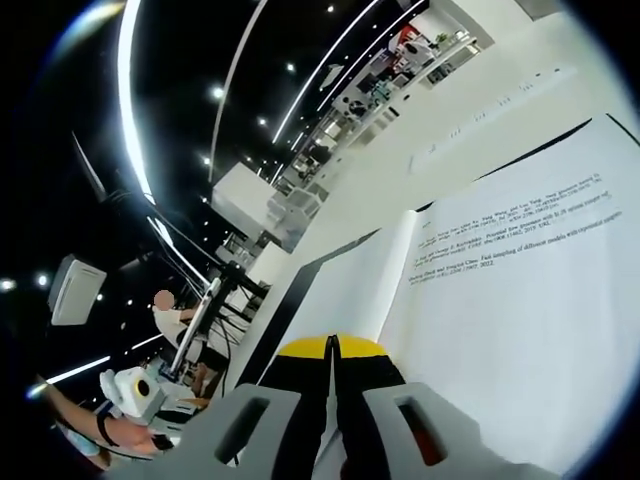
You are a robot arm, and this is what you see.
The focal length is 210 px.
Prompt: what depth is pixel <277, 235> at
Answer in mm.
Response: Its depth is about 4180 millimetres.

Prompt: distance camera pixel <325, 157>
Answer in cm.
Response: Roughly 442.8 centimetres.

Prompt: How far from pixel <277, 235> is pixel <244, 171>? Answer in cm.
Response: Roughly 182.6 centimetres in a straight line.

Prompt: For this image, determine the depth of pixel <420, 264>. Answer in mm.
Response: About 116 millimetres.

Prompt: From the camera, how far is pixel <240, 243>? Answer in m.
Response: Approximately 4.770 metres.

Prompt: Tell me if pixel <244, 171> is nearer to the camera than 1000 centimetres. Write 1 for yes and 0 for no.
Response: 1

